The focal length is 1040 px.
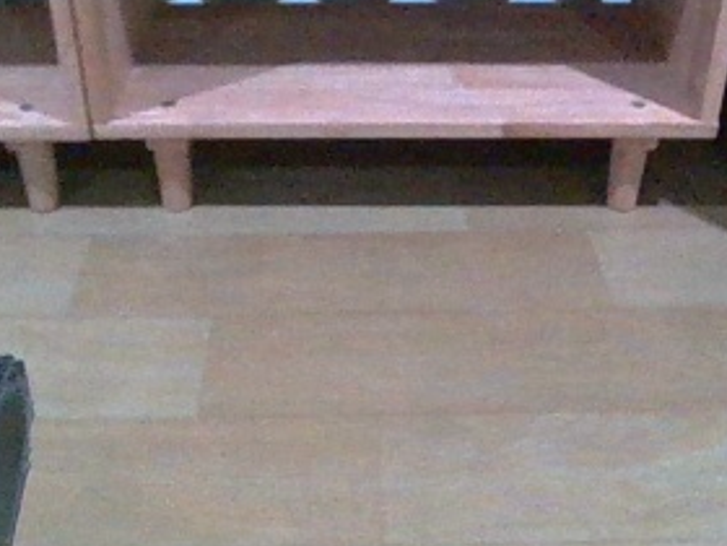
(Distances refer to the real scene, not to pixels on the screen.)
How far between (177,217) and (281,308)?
183 mm

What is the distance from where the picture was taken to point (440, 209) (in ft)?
3.54

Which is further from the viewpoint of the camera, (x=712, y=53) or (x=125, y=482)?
(x=712, y=53)

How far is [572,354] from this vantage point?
905 millimetres

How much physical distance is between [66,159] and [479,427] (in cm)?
57.9

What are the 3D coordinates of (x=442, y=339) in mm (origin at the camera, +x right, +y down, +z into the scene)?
(69, 56, 921)

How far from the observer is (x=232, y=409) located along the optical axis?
848 mm

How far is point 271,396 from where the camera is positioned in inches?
33.94

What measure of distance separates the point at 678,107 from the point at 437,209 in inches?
10.76

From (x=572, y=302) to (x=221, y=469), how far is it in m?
0.36

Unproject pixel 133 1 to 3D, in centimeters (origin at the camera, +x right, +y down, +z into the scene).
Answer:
(-24.5, -28.9, 107.7)

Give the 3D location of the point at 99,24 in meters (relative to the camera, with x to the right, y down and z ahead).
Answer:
(-0.257, -0.242, 0.987)

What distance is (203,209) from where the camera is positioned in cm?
107.4

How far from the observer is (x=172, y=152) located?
3.420 feet

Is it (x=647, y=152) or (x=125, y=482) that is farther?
(x=647, y=152)

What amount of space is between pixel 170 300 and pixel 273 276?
100 millimetres

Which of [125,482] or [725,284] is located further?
[725,284]

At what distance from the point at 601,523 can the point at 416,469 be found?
0.457 ft

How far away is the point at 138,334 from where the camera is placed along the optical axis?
3.005 feet

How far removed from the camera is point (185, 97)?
107.4 cm

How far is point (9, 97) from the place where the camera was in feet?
3.46
